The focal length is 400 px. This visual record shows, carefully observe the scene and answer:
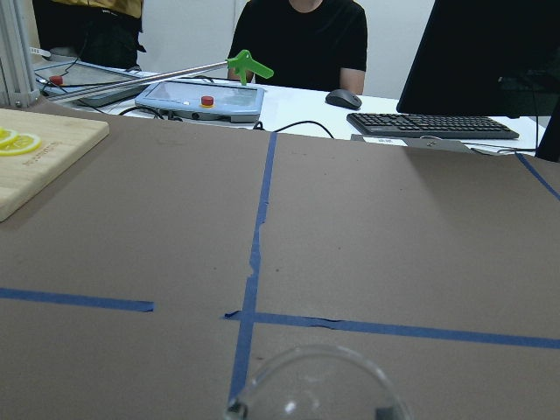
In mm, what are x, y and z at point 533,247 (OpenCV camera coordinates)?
(273, 42, 438)

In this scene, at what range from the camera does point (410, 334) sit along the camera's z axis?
31.1 centimetres

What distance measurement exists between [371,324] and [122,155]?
380 millimetres

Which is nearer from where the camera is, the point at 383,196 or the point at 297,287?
the point at 297,287

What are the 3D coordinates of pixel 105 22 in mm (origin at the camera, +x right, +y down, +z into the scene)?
(-628, -666, 1443)

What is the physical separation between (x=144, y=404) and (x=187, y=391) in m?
0.026

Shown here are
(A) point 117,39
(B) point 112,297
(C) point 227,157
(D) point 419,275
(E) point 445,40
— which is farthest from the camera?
(A) point 117,39

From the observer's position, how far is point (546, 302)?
0.361 m

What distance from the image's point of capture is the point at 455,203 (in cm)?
50.7

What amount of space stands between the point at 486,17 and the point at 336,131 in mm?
420

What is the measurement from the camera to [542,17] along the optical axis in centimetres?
64.7

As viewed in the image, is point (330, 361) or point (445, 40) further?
point (445, 40)

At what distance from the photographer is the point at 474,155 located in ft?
2.154

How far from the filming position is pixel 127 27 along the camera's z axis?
1501 millimetres

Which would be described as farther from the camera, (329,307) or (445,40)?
(445,40)

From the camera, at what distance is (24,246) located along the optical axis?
35.1 cm

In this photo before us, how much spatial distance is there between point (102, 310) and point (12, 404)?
0.081 m

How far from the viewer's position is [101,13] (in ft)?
4.798

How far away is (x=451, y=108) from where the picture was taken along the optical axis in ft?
2.335

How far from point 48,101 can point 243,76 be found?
24.56 inches

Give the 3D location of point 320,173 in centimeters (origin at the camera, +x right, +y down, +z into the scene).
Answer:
(5.3, -4.7, 53.8)

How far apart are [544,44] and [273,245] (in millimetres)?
623

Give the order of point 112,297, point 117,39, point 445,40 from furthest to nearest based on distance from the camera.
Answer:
point 117,39, point 445,40, point 112,297
